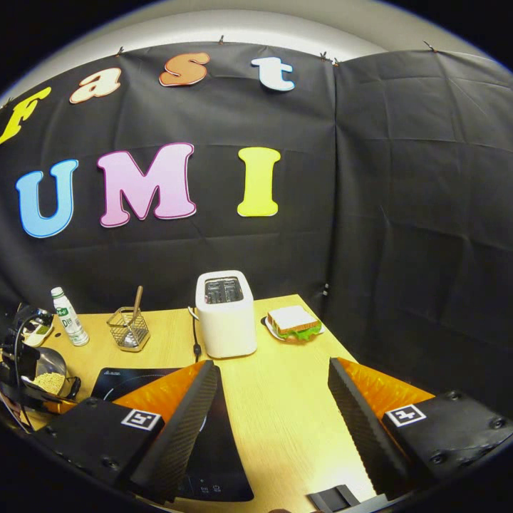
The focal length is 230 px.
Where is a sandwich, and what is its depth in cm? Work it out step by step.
Pixel: (295, 325)
Edge pixels: (271, 324), (320, 322)
Size in pixels = sqrt((320 - 271)^2 + (324 - 322)^2) = 49 px
Physical size ≈ 12.9 cm
Depth = focal length * physical size / size in pixels = 230 * 12.9 / 49 = 60.6 cm
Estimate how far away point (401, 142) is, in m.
0.711
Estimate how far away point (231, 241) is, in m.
0.918
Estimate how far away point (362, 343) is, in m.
1.039
